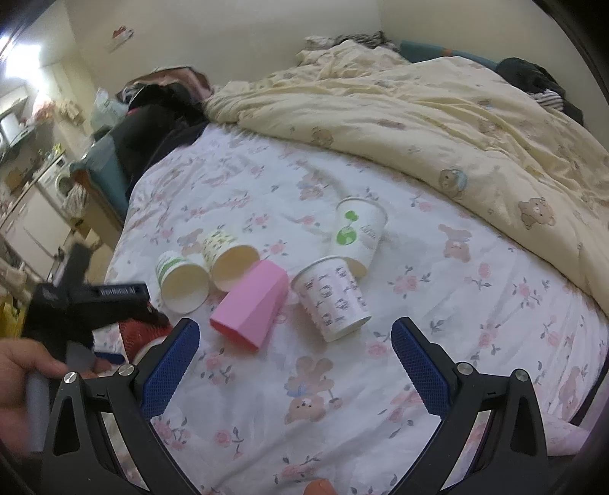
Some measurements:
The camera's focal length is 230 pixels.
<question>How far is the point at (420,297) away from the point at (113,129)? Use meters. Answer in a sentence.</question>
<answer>The actual distance between the point at (420,297) and the point at (113,129) is close to 0.889 m.</answer>
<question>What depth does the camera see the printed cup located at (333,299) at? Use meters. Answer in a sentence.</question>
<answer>The depth at the printed cup located at (333,299) is 0.216 m.</answer>
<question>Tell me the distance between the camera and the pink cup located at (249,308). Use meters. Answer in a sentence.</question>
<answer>In this image, the depth of the pink cup located at (249,308) is roughly 0.233 m.</answer>
